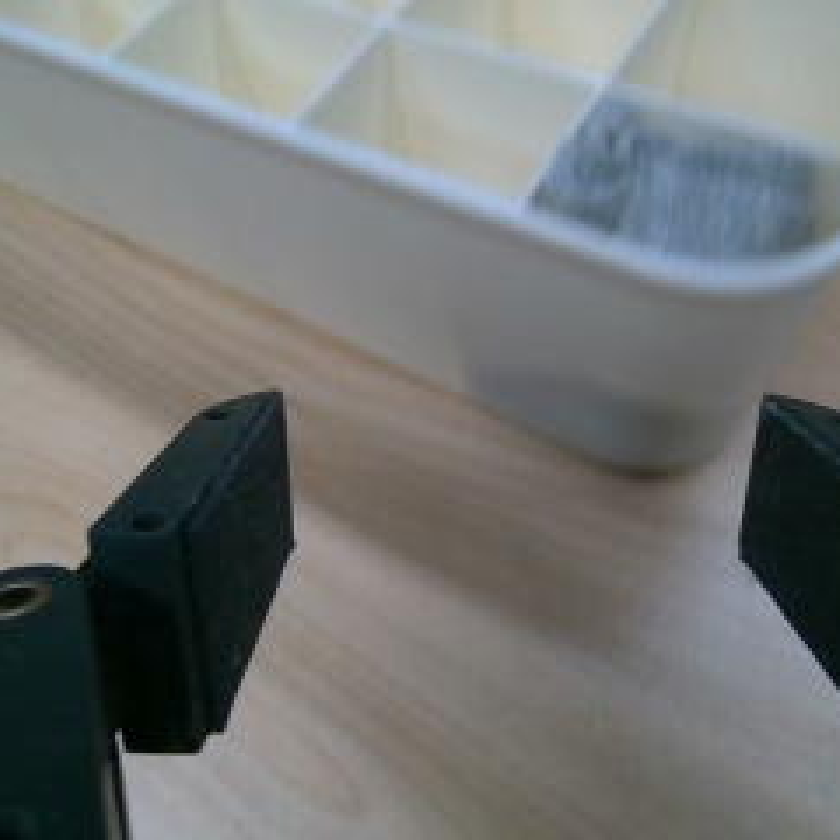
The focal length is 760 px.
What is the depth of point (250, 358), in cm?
19.8
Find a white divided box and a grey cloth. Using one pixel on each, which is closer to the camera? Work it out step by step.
White divided box: pixel (313, 141), depth ~ 12.3 cm
Grey cloth: pixel (701, 197), depth ~ 15.8 cm
Compare the depths: 12.3 < 15.8
Closer to the camera: white divided box
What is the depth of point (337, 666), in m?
0.159
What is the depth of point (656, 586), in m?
0.161
